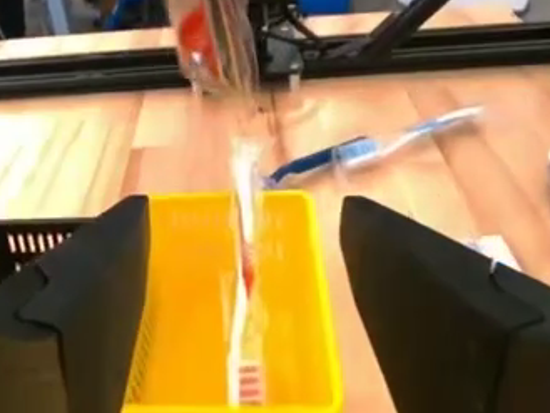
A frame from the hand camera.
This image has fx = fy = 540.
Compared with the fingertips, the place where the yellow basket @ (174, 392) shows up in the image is lower.
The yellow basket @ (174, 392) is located 23.0 cm from the end effector's fingertips.
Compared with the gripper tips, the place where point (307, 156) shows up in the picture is higher.
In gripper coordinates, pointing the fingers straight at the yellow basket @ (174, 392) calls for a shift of 2.5 cm left and 18.4 cm down.
